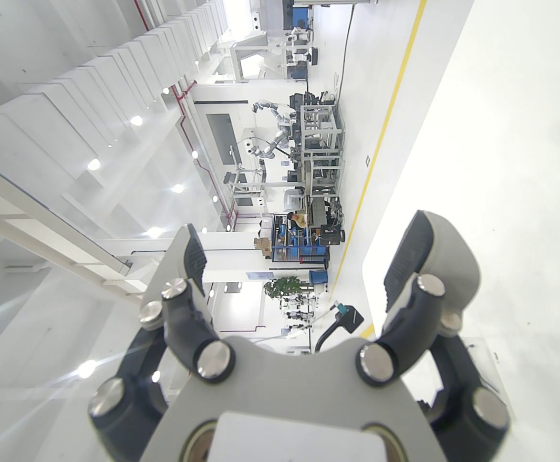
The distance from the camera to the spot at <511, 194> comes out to 0.2 m.
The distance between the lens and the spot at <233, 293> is 7.9 m.
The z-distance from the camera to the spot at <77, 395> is 4.6 m.
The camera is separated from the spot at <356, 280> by 3.4 m.
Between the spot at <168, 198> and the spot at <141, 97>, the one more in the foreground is the spot at <141, 97>.
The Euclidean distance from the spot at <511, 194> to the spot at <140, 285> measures 6.8 m.
